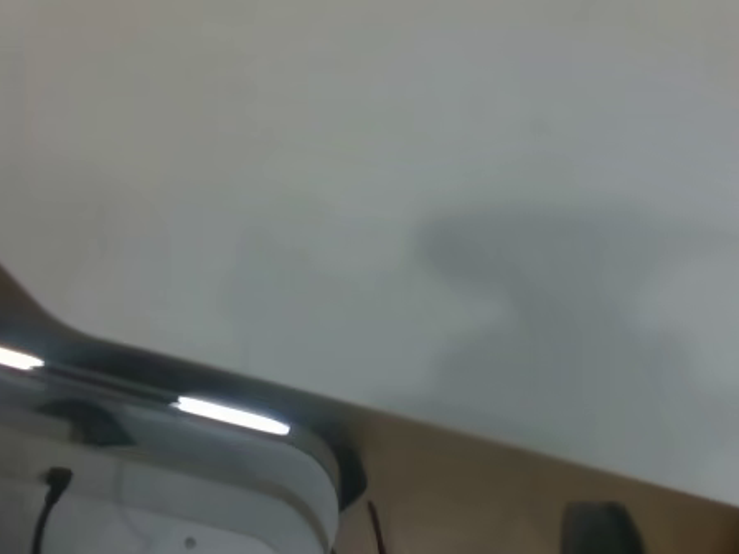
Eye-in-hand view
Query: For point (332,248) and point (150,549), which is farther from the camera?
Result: point (150,549)
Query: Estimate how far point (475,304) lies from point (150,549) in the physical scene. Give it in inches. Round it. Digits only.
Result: 18
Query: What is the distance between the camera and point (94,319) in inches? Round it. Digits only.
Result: 17
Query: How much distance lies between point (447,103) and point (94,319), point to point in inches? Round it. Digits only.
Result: 7
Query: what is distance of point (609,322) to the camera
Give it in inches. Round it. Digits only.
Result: 16
